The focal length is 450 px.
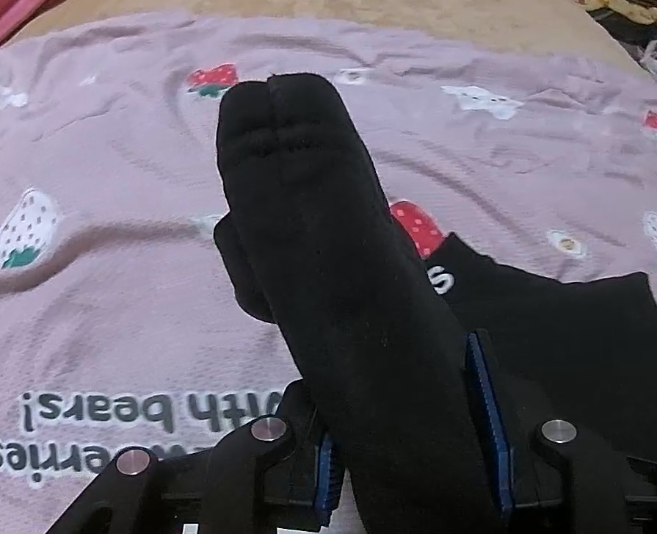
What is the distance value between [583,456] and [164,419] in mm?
226

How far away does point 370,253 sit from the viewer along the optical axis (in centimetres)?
10.9

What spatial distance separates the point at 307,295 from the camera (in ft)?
0.343

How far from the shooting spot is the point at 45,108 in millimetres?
369

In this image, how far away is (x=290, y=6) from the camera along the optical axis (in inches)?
23.37

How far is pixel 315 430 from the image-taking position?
8.8 centimetres

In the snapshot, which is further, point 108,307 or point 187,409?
point 108,307

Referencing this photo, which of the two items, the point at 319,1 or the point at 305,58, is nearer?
the point at 305,58

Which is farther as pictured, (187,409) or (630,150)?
(630,150)

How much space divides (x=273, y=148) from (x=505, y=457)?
0.302 feet

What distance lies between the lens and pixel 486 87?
1.556 ft

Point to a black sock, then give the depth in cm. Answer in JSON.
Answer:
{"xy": [332, 269], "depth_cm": 10.6}

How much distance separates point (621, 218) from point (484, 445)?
39.5cm

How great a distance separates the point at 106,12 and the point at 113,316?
0.553 metres

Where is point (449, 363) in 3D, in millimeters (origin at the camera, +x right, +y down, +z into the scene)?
(27, 22, 98)

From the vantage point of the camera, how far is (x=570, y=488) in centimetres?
6.0

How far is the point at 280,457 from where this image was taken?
0.079 m

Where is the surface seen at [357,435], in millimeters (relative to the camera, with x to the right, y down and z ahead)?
(5, 35, 89)

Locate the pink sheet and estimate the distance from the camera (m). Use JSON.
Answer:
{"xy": [82, 181], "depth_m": 0.313}
